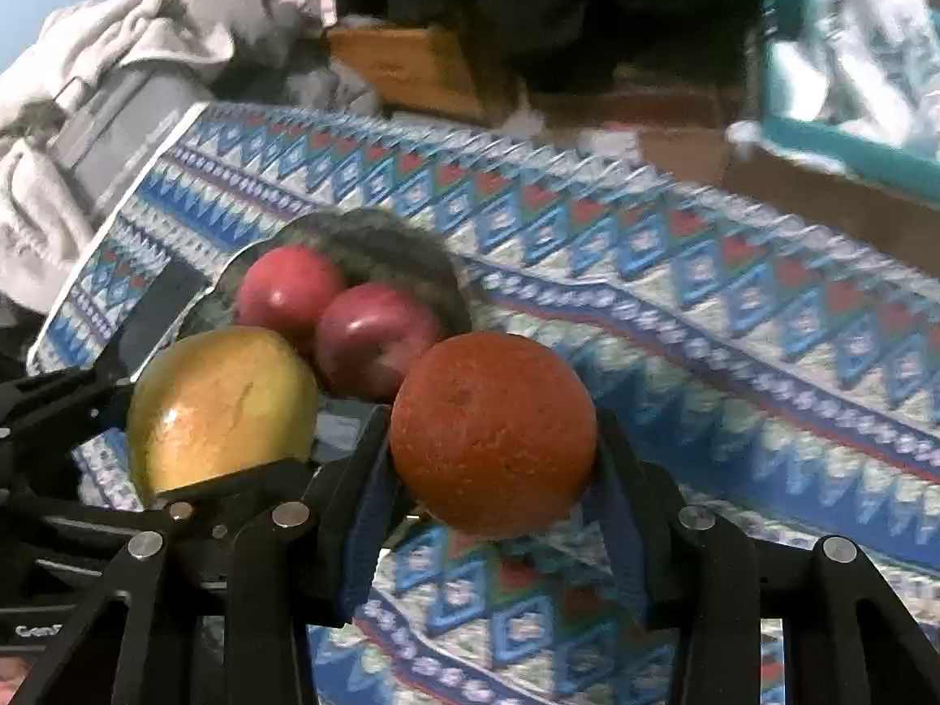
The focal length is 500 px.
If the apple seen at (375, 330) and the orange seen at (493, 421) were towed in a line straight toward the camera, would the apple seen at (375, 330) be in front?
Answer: No
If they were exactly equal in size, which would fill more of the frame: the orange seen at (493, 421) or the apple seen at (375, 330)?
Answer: The orange
